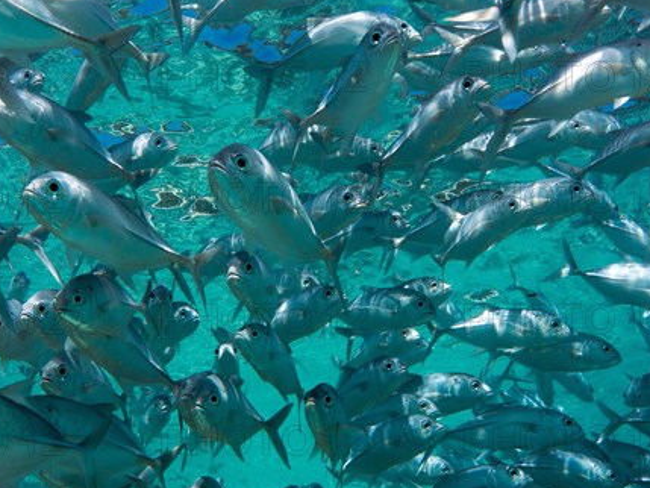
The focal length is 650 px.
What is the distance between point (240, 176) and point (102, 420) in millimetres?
1899

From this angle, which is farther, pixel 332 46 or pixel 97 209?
pixel 332 46

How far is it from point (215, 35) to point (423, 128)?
5978 millimetres

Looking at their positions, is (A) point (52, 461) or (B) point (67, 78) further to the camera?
(B) point (67, 78)

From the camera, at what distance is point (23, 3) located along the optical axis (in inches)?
142

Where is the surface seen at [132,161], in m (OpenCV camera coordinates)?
(-1.78, -0.76, 5.95)

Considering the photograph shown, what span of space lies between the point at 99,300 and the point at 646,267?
599 centimetres

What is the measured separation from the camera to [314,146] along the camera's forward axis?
22.2 feet

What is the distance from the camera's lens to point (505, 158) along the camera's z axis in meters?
7.58

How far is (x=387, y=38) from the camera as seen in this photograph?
429cm

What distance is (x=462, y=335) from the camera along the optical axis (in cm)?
702

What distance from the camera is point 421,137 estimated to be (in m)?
5.23

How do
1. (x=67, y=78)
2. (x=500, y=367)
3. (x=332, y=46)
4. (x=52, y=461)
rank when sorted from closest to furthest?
(x=52, y=461)
(x=332, y=46)
(x=67, y=78)
(x=500, y=367)

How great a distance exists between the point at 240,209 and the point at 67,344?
238 centimetres

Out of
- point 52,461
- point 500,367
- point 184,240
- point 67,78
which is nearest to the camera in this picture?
point 52,461

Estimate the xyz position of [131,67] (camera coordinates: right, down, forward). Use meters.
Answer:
(-3.08, -2.80, 10.20)

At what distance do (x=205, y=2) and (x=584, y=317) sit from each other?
20.4 meters

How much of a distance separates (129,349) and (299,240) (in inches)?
56.1

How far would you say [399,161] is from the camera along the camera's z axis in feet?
17.8

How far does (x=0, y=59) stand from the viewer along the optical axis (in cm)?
359

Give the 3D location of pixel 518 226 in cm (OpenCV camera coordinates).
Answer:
(181, -16, 610)

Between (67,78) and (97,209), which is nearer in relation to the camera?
(97,209)

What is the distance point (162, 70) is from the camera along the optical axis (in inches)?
420
